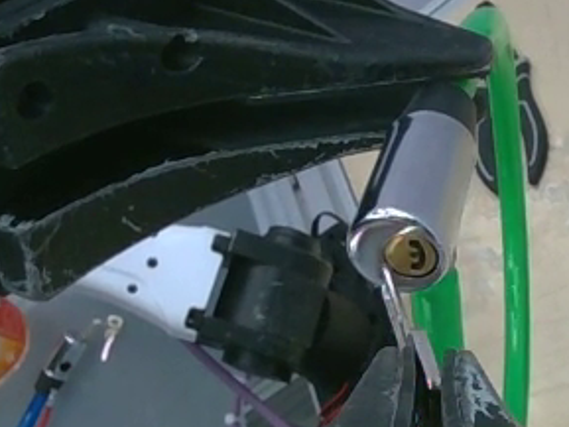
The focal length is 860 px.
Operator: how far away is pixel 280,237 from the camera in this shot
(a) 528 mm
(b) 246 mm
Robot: (a)
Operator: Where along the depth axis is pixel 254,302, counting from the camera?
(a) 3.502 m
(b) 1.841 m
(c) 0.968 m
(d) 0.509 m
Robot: (d)
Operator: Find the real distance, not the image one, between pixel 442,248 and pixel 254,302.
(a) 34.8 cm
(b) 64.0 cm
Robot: (a)
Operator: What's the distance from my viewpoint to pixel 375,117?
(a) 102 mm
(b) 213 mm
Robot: (b)
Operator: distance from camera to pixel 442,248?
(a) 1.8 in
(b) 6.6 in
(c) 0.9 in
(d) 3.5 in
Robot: (b)
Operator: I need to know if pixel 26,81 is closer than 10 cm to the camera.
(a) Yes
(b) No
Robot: (b)
